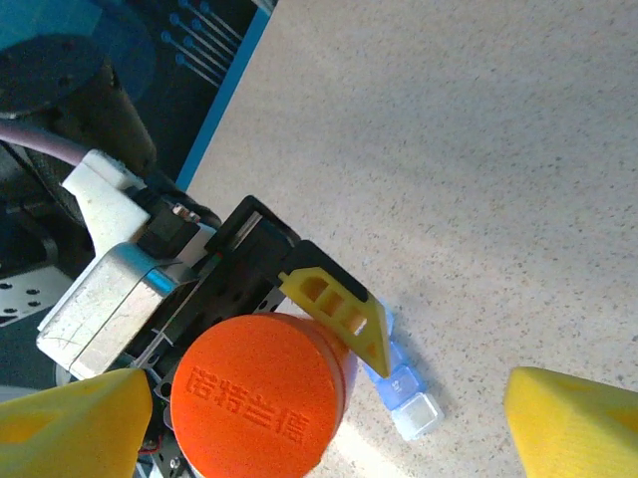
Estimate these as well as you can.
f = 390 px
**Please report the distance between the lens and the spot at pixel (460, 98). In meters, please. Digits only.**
0.443

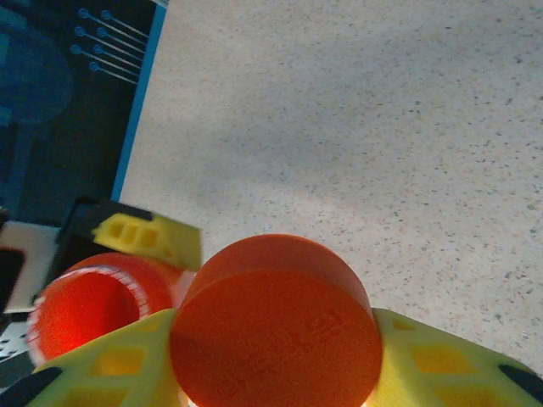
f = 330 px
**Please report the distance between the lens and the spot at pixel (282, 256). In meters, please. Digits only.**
0.075

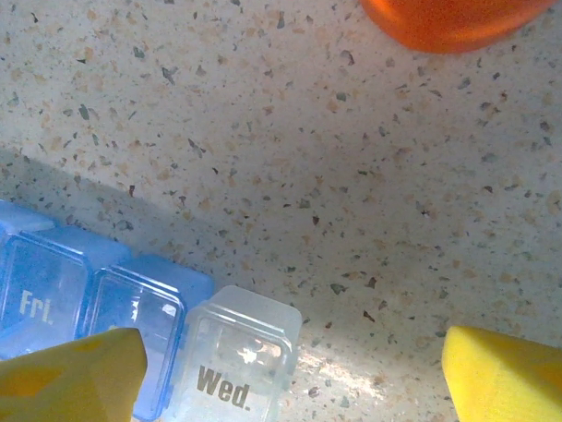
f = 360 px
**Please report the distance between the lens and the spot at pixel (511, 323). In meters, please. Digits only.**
0.097

